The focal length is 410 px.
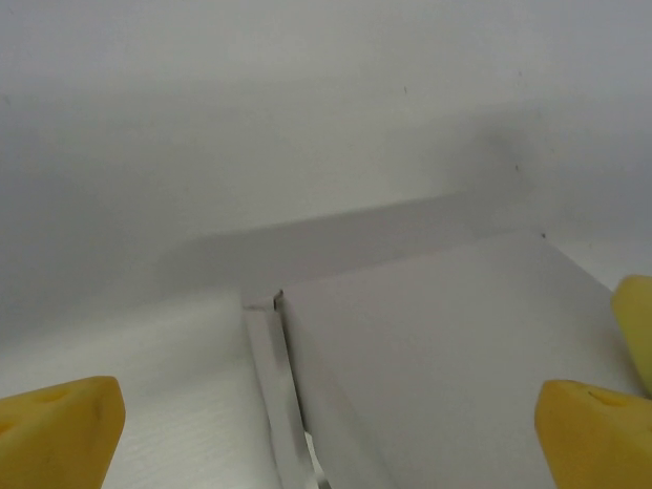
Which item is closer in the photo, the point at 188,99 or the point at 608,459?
the point at 608,459

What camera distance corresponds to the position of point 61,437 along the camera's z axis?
74mm

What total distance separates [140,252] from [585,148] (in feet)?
1.048

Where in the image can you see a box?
(440, 361)

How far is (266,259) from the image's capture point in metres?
0.187

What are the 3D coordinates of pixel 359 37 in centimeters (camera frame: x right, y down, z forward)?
(1.9, -11.8, 23.3)

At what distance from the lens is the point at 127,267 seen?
161 mm

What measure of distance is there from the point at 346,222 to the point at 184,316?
9.0 cm

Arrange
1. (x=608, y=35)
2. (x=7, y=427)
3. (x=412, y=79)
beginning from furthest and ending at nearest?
1. (x=608, y=35)
2. (x=412, y=79)
3. (x=7, y=427)

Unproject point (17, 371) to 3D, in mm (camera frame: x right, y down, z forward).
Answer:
(-107, 44, 140)

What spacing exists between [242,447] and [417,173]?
16.5cm

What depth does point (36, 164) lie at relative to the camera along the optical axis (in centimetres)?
15.3

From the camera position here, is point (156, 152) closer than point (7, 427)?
No

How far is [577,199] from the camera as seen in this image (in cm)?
29.7

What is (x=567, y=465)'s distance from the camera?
0.270ft

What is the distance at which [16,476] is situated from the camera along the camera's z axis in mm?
64

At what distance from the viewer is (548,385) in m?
0.088

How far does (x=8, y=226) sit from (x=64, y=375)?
0.189 ft
